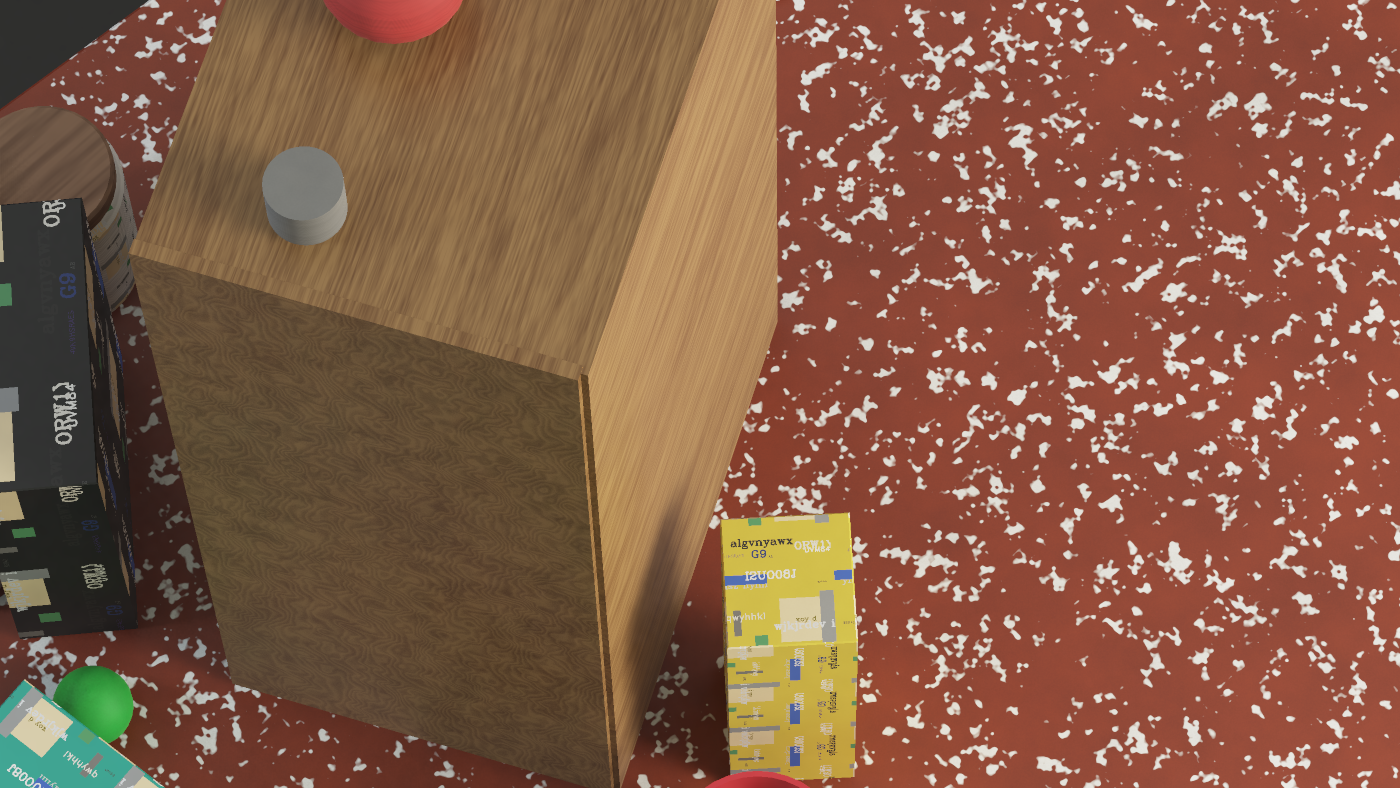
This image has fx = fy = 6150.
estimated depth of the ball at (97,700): 3.23 m
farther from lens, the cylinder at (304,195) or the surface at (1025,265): the surface at (1025,265)
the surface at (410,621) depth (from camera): 3.10 m
